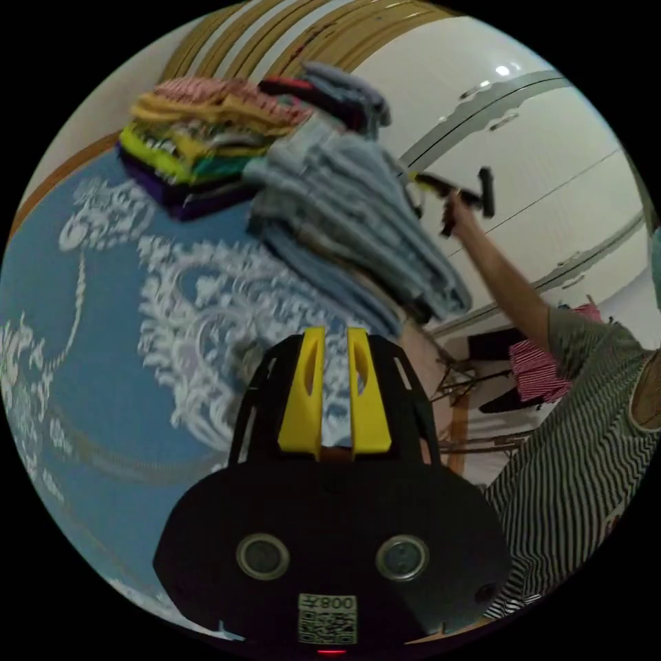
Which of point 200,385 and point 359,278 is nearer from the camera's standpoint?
point 200,385

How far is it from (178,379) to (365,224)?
0.394 meters

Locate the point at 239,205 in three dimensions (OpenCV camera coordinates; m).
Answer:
(-0.254, -0.354, 0.407)

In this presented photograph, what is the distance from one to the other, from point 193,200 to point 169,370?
343 millimetres

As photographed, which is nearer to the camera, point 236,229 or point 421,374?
point 236,229

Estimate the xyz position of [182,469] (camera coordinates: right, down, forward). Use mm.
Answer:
(-226, 196, 190)

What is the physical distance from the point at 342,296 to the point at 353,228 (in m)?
0.176

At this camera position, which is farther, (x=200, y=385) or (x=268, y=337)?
(x=268, y=337)

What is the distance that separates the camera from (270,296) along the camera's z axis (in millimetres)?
380

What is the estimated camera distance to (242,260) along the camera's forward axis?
0.366 metres

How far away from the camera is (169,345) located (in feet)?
0.791

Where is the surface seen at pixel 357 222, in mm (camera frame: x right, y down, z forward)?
(38, -195, 291)

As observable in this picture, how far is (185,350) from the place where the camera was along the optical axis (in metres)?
0.255

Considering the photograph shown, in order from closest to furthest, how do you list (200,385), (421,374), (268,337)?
(200,385), (268,337), (421,374)

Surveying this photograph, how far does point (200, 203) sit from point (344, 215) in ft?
1.048

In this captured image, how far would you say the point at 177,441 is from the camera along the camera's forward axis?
203 millimetres

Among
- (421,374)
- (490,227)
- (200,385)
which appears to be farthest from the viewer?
(421,374)

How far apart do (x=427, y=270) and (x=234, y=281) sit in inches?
15.21

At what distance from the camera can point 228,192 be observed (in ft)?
1.107

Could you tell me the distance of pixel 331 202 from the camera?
269mm

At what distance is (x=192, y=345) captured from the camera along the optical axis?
26.4 centimetres

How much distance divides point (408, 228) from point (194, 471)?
1.743 ft

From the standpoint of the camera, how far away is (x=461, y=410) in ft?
6.349
